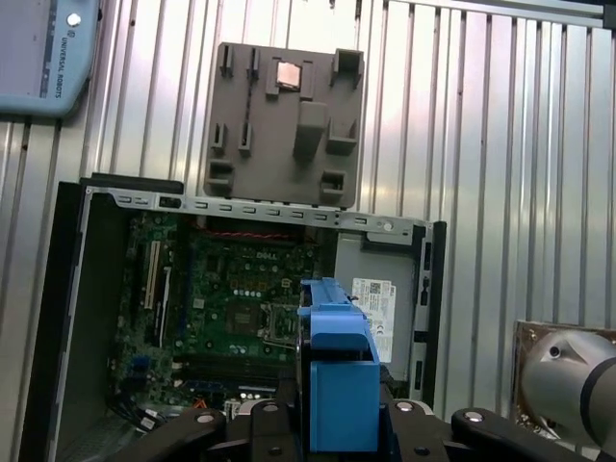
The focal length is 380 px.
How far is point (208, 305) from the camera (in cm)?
49.2
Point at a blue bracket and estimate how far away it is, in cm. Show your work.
Position in the image: (345, 397)
Endpoints: (310, 368), (378, 362)
Span in the image = √((378 - 310)² + (368 - 362)²) = 68 px
Physical span ≈ 2.1 cm
Distance = focal length × physical span / span in the image = 380 × 2.1 / 68 = 11.7 cm
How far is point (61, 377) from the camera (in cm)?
33.3
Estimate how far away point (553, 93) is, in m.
0.570
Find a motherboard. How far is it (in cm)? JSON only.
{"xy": [206, 336], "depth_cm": 48.9}
